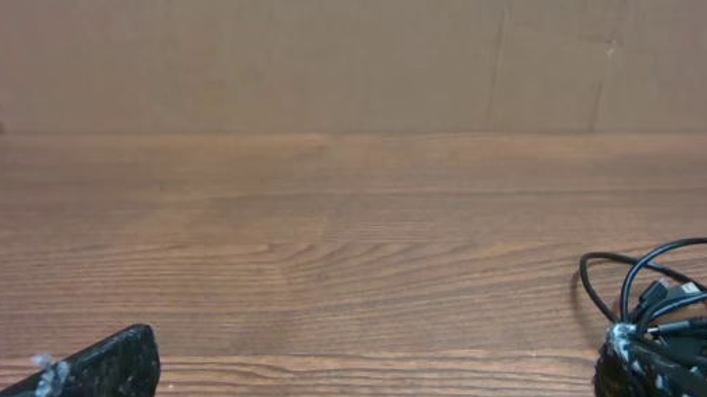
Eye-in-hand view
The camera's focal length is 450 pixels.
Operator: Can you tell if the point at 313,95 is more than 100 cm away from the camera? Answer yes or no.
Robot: no
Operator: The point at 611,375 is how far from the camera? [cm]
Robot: about 8.7 cm
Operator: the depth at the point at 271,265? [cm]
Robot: about 38.6 cm
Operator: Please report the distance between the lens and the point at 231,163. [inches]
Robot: about 22.0 in
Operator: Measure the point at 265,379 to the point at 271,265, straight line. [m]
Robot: about 0.114 m
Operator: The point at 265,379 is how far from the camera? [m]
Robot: about 0.289 m
